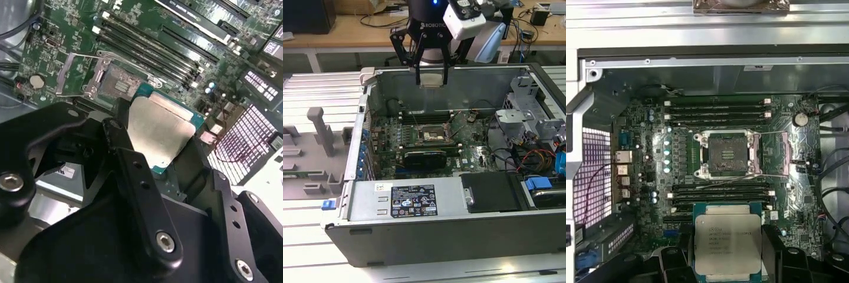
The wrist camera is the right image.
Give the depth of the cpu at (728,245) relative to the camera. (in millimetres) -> 147mm
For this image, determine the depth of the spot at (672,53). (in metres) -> 0.213m
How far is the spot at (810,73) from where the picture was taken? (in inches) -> 9.7in
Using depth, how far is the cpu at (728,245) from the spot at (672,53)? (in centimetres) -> 16.6cm
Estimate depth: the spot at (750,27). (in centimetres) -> 38.9cm
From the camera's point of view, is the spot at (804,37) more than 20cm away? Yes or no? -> yes
